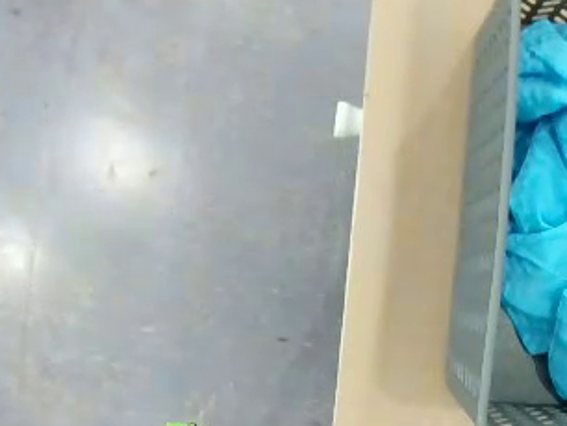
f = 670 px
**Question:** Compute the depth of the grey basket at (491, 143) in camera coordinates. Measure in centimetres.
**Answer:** It's about 37.7 centimetres away.

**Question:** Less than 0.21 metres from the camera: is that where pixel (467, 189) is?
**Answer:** No

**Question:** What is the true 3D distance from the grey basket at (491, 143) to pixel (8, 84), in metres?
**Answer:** ~1.251 metres

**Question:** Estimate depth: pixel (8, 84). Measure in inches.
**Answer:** Its depth is about 53.9 inches.

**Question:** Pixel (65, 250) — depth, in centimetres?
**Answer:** 133.2 centimetres from the camera.

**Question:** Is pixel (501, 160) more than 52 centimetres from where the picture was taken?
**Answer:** No

